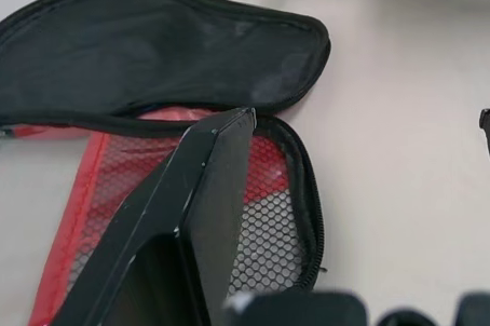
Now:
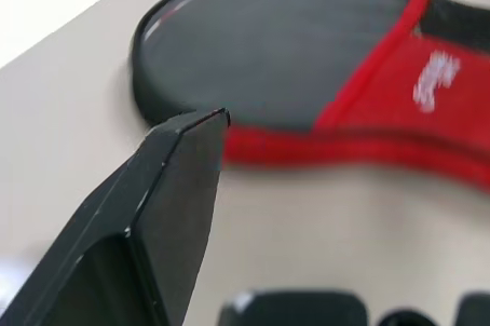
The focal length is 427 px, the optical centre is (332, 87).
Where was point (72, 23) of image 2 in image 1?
out of view
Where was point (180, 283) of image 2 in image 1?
on the gripper
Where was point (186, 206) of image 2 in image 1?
on the gripper
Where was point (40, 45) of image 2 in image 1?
out of view
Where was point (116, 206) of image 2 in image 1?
on the gripper
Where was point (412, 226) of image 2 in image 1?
hidden
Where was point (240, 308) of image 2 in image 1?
on the gripper
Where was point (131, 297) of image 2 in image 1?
on the gripper
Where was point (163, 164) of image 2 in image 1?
on the gripper
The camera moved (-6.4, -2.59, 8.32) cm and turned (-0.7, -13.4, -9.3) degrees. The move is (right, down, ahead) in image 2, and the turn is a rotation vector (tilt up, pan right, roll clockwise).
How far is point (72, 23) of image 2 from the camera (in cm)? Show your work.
Match in image 1: out of view, so can't triangulate
Depth ≈ 36.0 cm
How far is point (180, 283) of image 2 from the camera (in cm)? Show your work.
Match in image 1: it moves with the camera, so can't triangulate
Depth ≈ 7.1 cm
